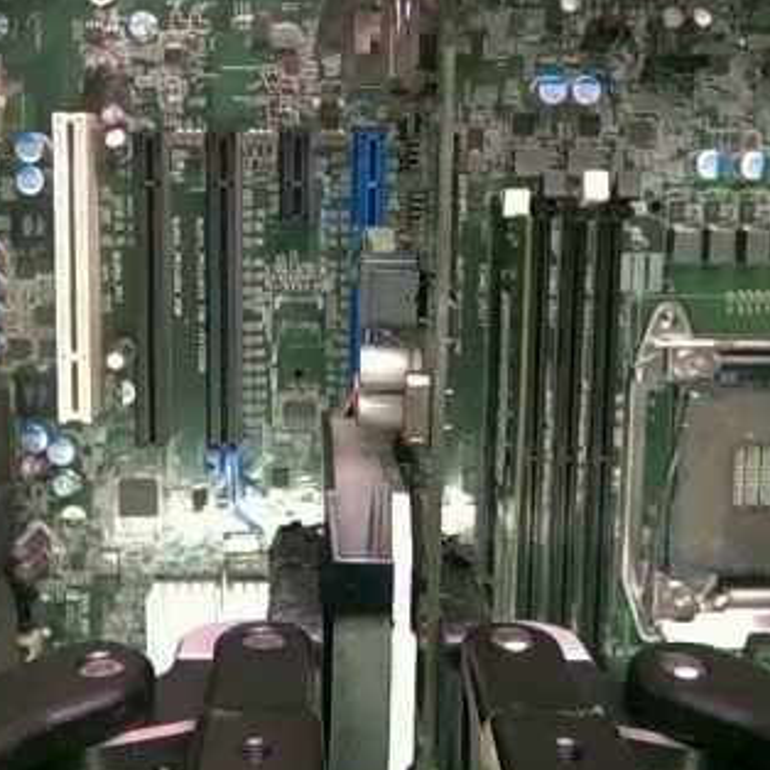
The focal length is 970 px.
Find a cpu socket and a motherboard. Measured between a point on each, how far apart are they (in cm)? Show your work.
Cpu socket: pixel (754, 538), depth ≈ 28.4 cm
Motherboard: pixel (709, 226), depth ≈ 27.6 cm
Gap in the image plane ≈ 9.4 cm
Depth gap = 28.4 - 27.6 = 0.8 cm
Total distance = √(gap in the image plane² + depth gap²) = √(9.4² + 0.8²) = 9.4 cm
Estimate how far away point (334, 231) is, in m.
0.276
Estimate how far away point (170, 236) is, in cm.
27.4
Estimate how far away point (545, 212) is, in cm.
26.3
